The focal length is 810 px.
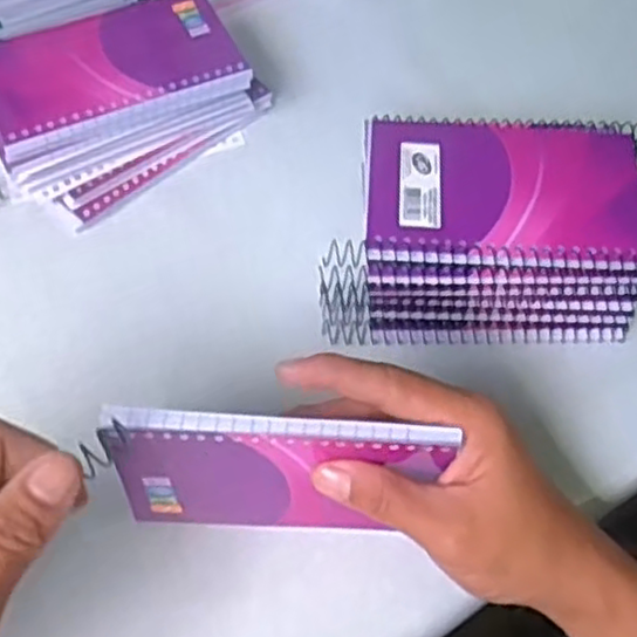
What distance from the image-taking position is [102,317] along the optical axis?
41.4 centimetres

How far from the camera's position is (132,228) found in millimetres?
441

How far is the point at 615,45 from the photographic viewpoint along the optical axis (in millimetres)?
525

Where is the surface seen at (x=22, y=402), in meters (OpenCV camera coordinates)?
(-0.136, 0.038, 0.392)

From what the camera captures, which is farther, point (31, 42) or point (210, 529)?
point (31, 42)

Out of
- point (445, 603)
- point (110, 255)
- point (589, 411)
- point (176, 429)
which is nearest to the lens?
point (176, 429)

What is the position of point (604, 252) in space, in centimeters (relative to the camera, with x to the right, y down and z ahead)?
(12.8, -2.9, 35.0)

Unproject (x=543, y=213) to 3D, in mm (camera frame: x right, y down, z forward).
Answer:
(104, -48, 362)

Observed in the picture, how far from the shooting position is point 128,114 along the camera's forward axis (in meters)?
0.427

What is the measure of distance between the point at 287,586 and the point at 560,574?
0.369ft

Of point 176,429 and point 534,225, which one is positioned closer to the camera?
point 176,429

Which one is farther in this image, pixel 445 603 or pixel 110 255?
pixel 110 255

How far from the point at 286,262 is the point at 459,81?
18.3 centimetres

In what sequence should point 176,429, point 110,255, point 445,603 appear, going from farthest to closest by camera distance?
point 110,255 > point 445,603 > point 176,429

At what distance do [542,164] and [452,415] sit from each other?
0.477ft

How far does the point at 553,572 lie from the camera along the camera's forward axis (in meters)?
0.305

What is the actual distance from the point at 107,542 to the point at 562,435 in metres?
0.208

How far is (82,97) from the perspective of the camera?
0.427 m

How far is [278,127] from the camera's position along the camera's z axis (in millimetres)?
476

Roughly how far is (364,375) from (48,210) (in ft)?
0.758

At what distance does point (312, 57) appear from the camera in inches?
19.79

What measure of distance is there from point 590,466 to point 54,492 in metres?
0.233

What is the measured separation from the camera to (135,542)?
35.7cm
